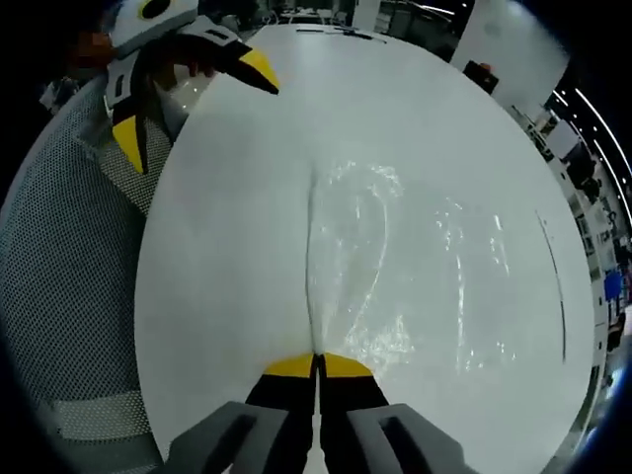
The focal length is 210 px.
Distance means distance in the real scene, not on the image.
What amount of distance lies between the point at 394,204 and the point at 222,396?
8.18 inches

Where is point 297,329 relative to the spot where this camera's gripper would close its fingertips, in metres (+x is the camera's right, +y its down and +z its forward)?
(-0.024, -0.004, 0.004)

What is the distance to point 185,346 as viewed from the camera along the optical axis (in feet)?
0.38

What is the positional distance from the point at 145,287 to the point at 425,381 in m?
0.23

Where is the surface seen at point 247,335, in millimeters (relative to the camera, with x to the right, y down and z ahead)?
(-46, 55, 127)

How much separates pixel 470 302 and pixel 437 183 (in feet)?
0.43

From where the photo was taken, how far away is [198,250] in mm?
144

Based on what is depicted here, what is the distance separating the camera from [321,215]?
164 mm

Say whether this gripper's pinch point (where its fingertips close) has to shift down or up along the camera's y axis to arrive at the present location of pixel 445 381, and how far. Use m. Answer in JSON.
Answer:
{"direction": "down", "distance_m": 0.051}

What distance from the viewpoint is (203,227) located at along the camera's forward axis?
0.15 meters

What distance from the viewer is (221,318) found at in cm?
12.9

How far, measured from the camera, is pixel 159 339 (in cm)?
11.5

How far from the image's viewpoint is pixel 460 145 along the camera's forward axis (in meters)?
0.24

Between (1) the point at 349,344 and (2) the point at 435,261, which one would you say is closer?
(1) the point at 349,344

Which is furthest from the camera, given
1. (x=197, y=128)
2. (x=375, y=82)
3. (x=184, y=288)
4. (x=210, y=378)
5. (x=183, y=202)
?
(x=375, y=82)

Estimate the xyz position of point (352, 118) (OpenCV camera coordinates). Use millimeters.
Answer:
(45, -171, 222)

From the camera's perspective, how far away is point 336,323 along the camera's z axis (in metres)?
0.13

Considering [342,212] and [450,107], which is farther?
[450,107]

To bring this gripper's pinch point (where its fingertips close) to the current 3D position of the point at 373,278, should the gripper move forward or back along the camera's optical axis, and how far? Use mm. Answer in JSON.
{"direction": "forward", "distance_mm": 22}

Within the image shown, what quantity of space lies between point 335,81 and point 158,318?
15.93 inches

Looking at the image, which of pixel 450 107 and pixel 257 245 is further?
pixel 450 107

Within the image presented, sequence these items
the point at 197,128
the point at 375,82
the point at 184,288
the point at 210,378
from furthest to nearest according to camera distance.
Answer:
the point at 375,82
the point at 197,128
the point at 184,288
the point at 210,378

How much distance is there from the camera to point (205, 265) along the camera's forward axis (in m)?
0.14

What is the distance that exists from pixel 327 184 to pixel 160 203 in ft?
0.53

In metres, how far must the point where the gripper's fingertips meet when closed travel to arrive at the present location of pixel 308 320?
0.02

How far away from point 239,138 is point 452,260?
0.25 metres

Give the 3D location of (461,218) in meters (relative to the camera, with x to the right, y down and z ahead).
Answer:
(0.156, -0.037, 0.183)
